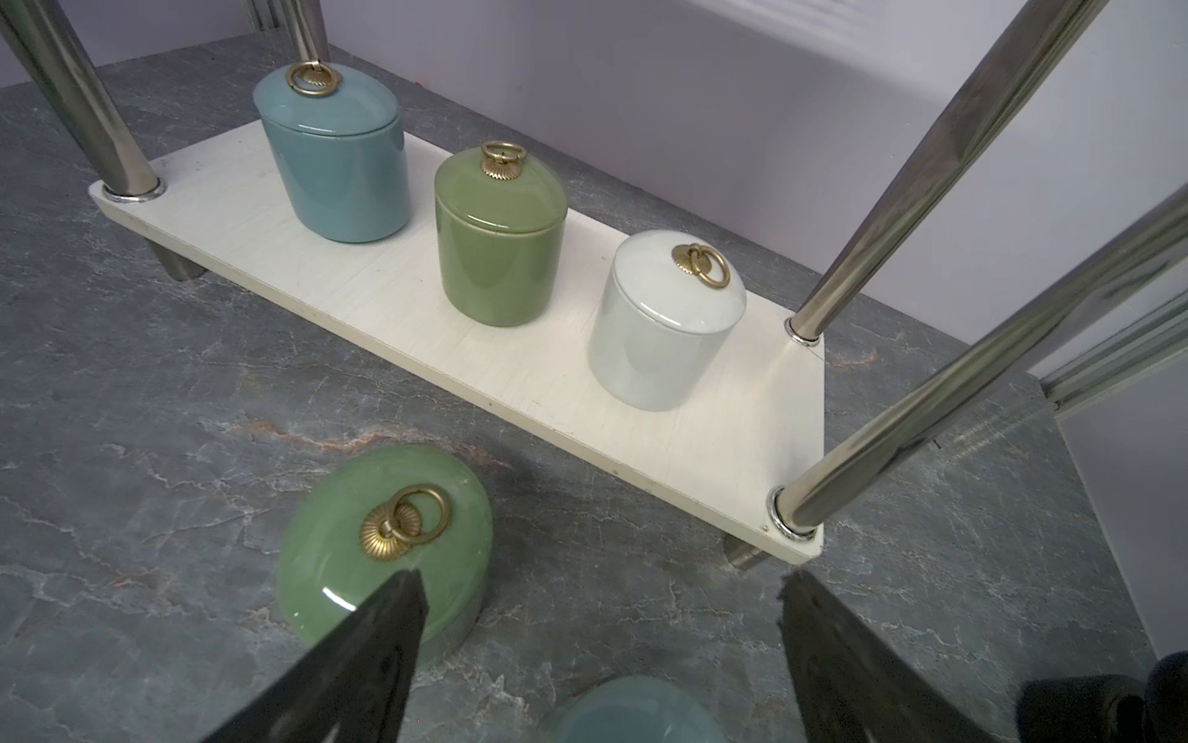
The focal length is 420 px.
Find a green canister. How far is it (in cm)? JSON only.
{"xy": [335, 546], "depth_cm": 15.9}
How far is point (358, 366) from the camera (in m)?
0.31
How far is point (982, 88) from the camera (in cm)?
21.7
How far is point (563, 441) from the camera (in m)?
0.24
